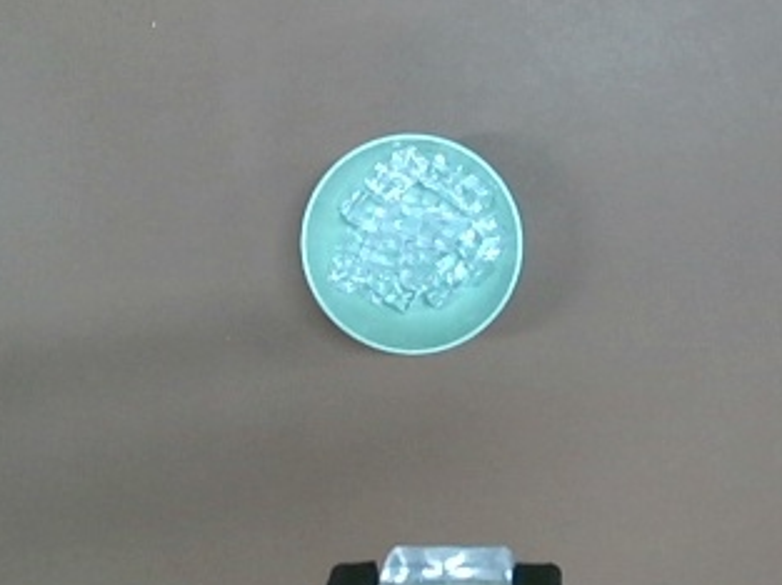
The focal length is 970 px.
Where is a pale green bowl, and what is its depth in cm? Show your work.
Location: (415, 333)
Endpoints: (301, 245), (520, 245)
Size in the image = 520 - 301 = 219 px
Real size ≈ 13.5 cm
Depth = focal length × real size / size in the image = 970 × 13.5 / 219 = 59.8 cm
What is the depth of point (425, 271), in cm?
61.2
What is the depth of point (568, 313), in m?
0.64
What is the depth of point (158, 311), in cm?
63.6
